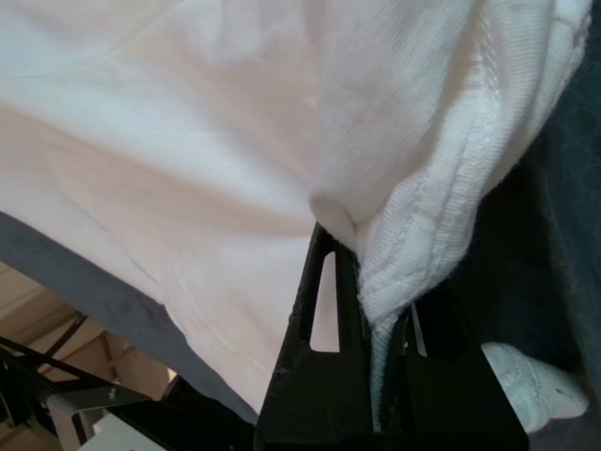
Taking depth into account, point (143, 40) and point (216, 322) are 12.2 centimeters apart.
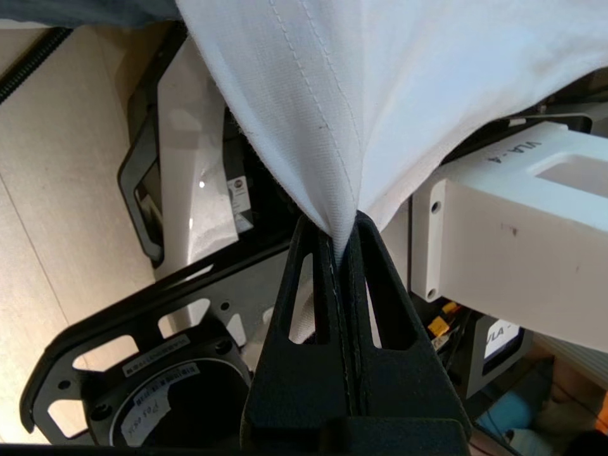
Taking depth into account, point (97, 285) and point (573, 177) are 82.7 centimeters apart.
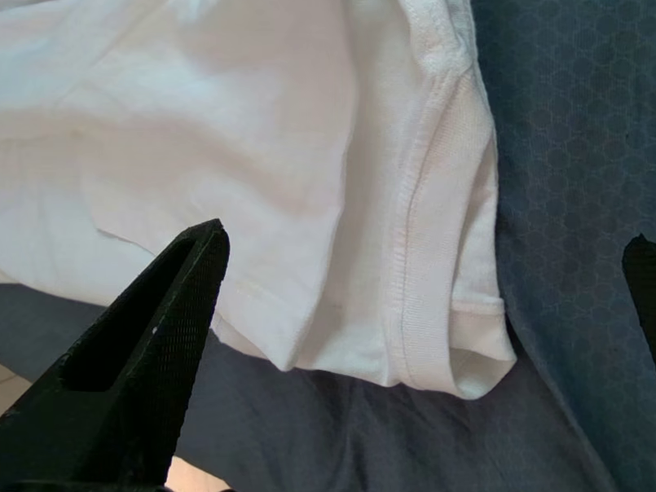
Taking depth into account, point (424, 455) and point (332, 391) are 5.8 centimeters apart.
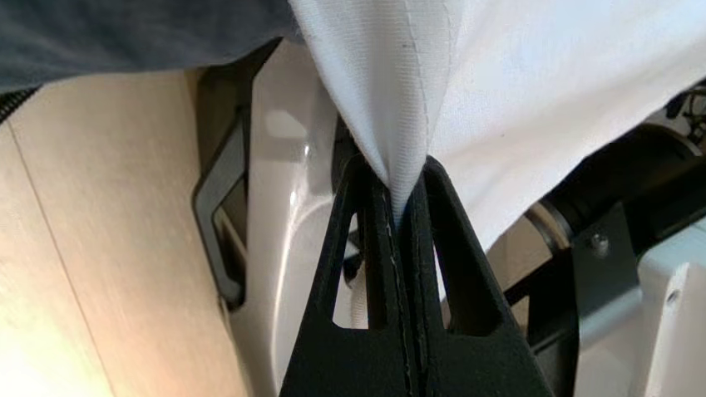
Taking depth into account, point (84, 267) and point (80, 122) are 21.5 centimeters apart.
